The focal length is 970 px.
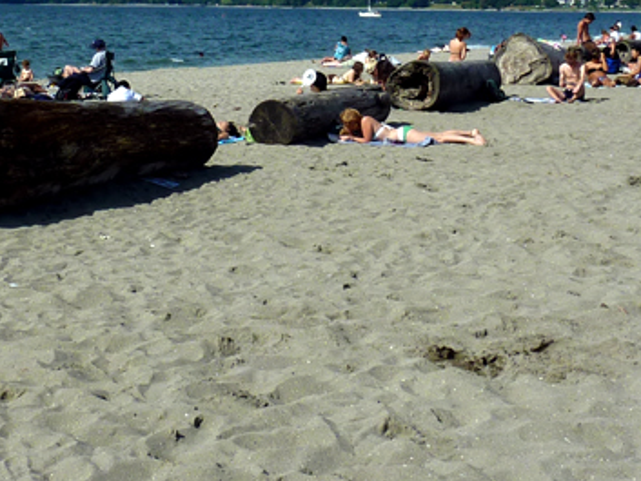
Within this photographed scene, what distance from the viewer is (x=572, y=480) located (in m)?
3.49

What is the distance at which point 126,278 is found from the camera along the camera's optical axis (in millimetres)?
6417

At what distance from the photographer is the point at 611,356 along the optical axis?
4518mm

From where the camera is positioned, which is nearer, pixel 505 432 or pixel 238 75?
pixel 505 432

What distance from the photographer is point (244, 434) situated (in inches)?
161

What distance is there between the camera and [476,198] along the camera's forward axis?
828 cm

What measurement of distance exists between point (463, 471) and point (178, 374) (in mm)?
1622

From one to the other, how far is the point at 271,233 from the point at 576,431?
393 cm

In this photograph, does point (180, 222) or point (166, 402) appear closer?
point (166, 402)

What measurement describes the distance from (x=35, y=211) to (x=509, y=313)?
4.70 metres

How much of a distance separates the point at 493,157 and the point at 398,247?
167 inches

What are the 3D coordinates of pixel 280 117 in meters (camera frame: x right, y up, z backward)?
(-0.47, 1.47, -11.59)

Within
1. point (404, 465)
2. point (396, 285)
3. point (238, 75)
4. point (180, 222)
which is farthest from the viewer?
point (238, 75)

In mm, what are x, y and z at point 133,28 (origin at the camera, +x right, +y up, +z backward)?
(-13610, 15635, -72408)

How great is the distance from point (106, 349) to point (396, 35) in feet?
215

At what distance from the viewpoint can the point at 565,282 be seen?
5.70 metres

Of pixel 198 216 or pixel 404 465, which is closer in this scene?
pixel 404 465

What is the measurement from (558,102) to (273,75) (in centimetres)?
1349

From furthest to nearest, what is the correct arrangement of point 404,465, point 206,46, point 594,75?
point 206,46 > point 594,75 > point 404,465

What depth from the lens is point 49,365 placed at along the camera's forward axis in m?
4.96

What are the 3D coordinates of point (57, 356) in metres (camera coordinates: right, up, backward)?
(-1.26, -0.55, -5.07)

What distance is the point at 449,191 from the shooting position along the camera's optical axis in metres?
8.67

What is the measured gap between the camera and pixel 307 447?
392cm
